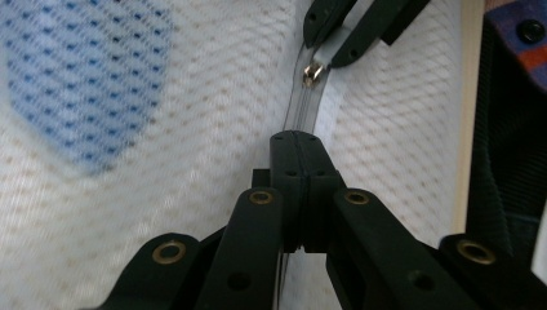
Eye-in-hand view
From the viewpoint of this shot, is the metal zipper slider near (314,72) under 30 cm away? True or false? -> true
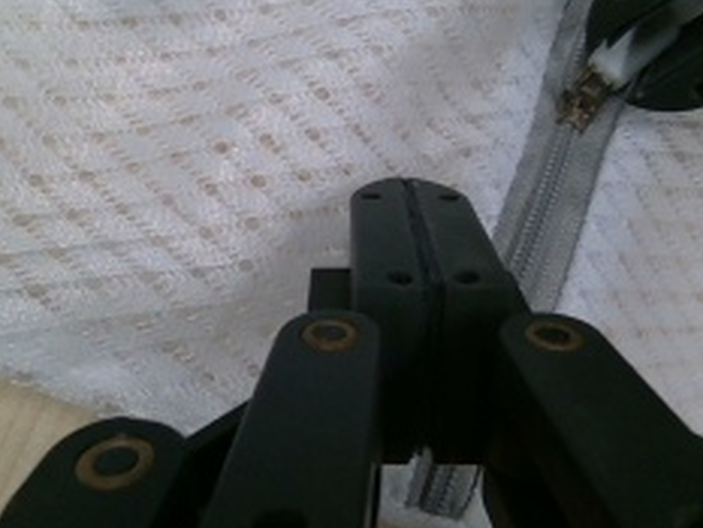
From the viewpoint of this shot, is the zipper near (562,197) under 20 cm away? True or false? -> true
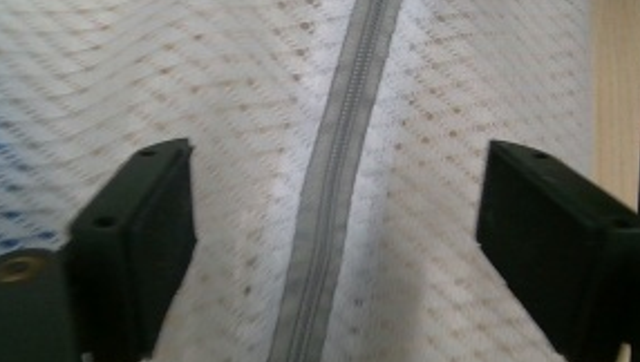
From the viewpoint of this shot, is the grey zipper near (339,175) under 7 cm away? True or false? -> false
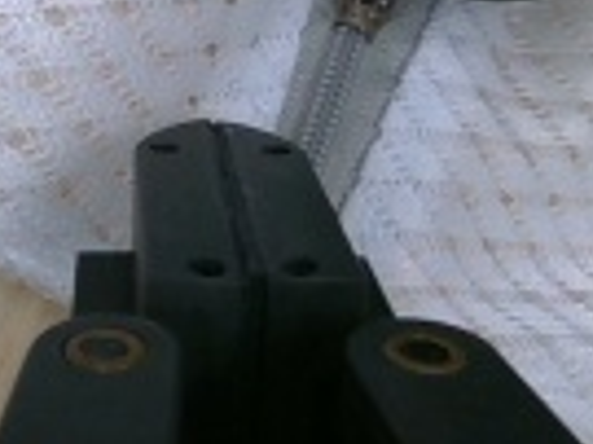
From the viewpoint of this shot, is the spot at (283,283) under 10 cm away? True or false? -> true
